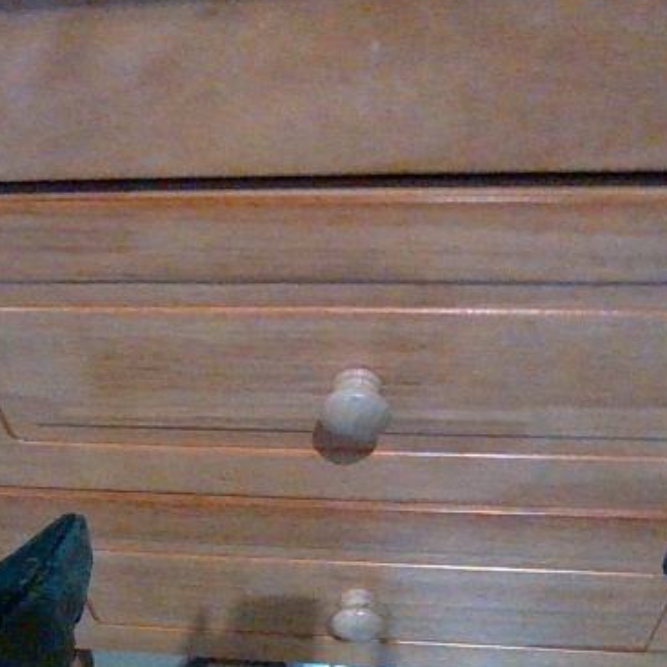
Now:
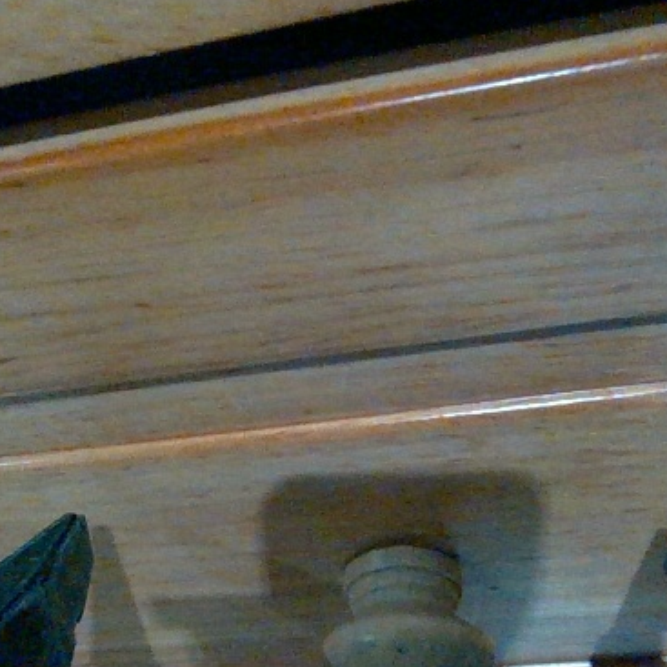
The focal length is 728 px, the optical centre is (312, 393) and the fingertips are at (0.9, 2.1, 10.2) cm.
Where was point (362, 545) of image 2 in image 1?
[343, 367]
